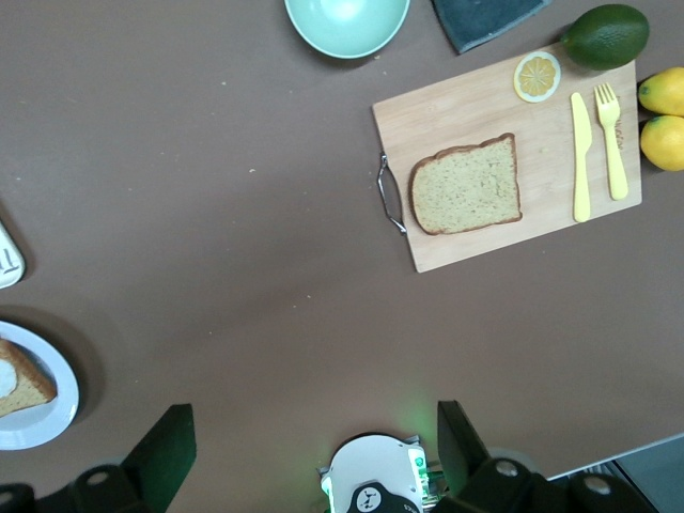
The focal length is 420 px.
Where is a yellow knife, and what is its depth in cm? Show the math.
Pixel: (580, 117)
Endpoints: (580, 95), (583, 221)
Apparent size = √((583 − 580)² + (221 − 95)²) = 126 px
True size ≈ 16.8 cm
Distance from the camera = focal length × true size / apparent size = 420 × 16.8 / 126 = 56.0 cm
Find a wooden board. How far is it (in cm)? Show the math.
Pixel: (471, 107)
Endpoints: (397, 186), (636, 112)
Apparent size = √((636 − 397)² + (186 − 112)²) = 250 px
True size ≈ 32.4 cm
Distance from the camera = focal length × true size / apparent size = 420 × 32.4 / 250 = 54.4 cm
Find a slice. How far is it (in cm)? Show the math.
Pixel: (464, 189)
Endpoints: (409, 198), (517, 175)
Apparent size = √((517 − 409)² + (198 − 175)²) = 110 px
True size ≈ 14.4 cm
Distance from the camera = focal length × true size / apparent size = 420 × 14.4 / 110 = 55.0 cm
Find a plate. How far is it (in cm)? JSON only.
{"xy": [27, 428], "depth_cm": 61.5}
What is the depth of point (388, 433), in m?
0.695
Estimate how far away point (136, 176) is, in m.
0.524
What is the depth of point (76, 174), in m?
0.518
